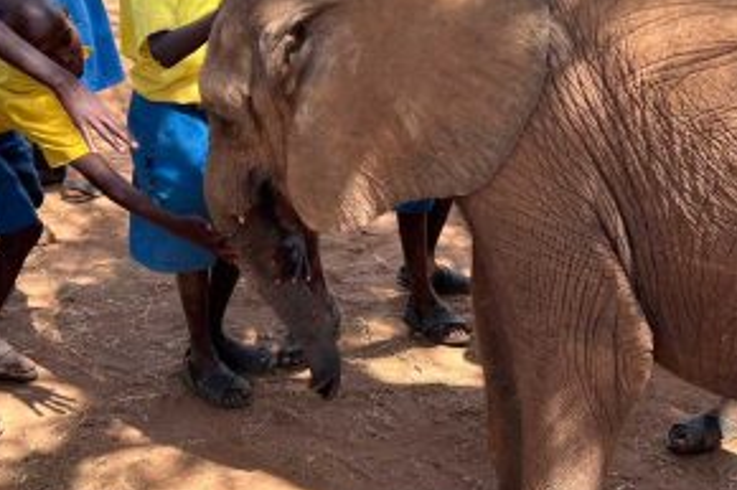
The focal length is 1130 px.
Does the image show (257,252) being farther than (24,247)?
No

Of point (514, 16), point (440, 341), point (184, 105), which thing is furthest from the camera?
point (440, 341)

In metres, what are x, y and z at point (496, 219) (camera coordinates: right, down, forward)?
(0.29, -0.06, 2.53)

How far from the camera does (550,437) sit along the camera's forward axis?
2.65m

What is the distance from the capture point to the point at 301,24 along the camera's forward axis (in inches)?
103

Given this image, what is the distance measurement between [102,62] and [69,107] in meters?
2.91

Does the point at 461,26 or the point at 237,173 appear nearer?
the point at 461,26

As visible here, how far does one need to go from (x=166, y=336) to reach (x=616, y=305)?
2597 millimetres

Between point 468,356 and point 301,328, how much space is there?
1.37 m

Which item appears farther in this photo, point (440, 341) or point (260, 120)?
point (440, 341)

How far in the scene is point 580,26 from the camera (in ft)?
7.95

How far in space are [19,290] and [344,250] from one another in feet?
4.92

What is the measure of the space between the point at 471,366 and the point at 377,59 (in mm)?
2168

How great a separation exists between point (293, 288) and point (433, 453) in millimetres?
940

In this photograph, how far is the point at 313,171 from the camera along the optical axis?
2662mm

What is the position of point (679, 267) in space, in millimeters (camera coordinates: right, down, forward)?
(697, 51, 2518)

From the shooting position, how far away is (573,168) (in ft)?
8.11

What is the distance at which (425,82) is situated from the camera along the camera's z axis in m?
2.45

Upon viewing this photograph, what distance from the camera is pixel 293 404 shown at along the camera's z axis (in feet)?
13.6

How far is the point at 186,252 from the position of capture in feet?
12.7

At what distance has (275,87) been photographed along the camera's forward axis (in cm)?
271

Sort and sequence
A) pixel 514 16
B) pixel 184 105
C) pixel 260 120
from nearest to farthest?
pixel 514 16 < pixel 260 120 < pixel 184 105

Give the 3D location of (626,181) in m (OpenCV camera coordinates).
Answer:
(0.57, -0.14, 2.48)
